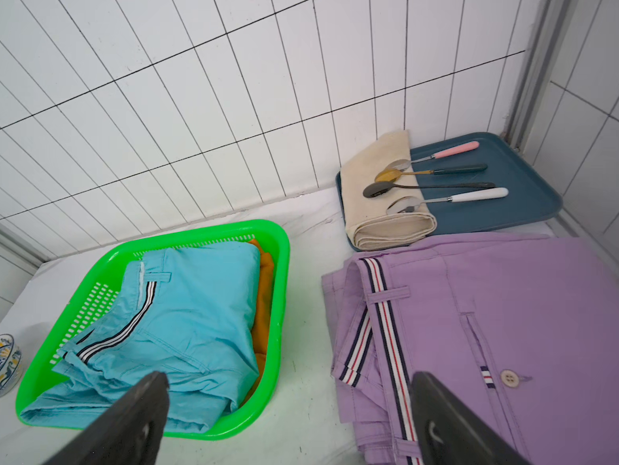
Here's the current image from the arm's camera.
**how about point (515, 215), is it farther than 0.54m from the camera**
no

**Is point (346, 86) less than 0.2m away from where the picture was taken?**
no

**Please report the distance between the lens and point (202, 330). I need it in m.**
0.354m

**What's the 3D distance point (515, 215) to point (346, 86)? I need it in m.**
0.326m

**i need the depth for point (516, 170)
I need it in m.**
0.472m

